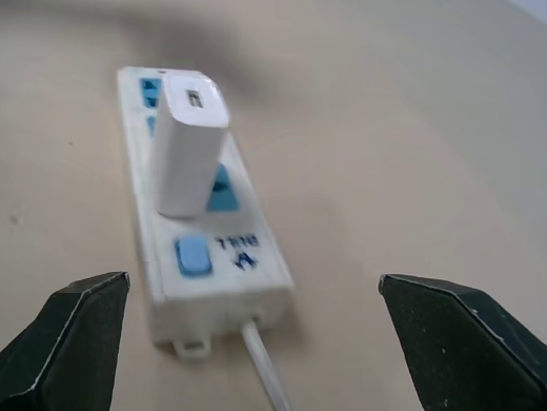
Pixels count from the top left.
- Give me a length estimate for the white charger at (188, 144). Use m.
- approx. 0.062 m
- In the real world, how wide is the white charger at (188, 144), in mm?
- approx. 28 mm
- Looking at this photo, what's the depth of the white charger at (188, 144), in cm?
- approx. 16.0 cm
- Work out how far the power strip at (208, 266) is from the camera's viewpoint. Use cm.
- approx. 16.6 cm
